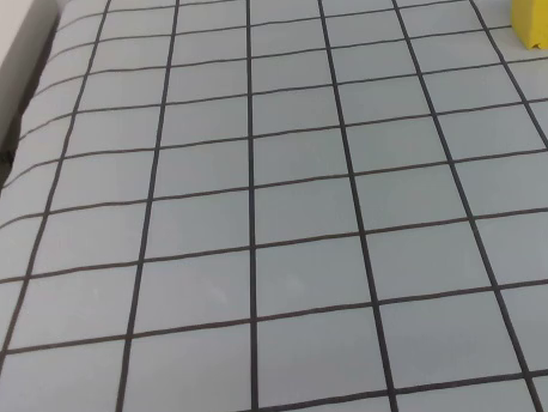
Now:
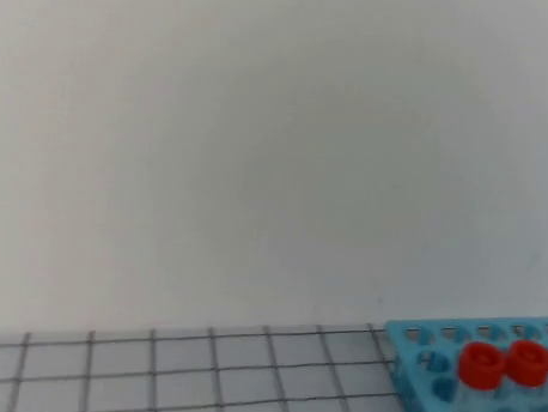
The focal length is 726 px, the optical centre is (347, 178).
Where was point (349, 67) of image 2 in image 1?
out of view
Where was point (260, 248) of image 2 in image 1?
out of view
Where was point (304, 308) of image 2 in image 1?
out of view
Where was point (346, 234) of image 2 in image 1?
out of view
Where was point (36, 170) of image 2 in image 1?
out of view
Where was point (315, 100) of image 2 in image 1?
out of view
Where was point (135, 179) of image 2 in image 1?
out of view
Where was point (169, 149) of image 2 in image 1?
out of view
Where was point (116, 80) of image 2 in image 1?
out of view
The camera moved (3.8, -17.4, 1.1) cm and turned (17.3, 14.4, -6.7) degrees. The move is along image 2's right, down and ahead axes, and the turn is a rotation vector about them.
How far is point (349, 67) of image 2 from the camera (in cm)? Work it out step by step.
Same point in image 1: out of view, so can't triangulate
Depth by eye: about 57.5 cm
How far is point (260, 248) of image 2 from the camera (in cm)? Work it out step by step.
Same point in image 1: out of view, so can't triangulate
Depth by eye: about 62.5 cm
